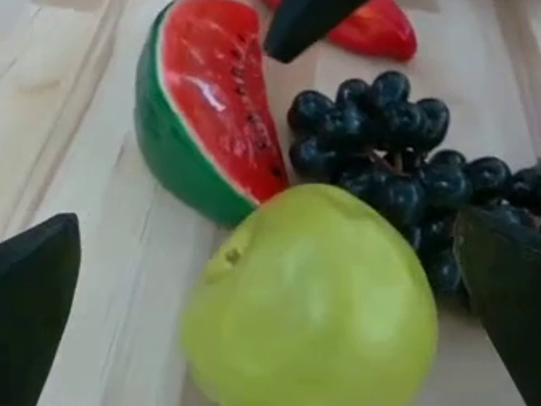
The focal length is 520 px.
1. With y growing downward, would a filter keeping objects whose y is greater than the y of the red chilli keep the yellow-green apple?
Yes
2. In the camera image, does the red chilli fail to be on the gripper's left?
Yes
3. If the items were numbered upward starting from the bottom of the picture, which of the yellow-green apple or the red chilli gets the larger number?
The red chilli
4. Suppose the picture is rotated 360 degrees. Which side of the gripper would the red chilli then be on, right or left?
Right
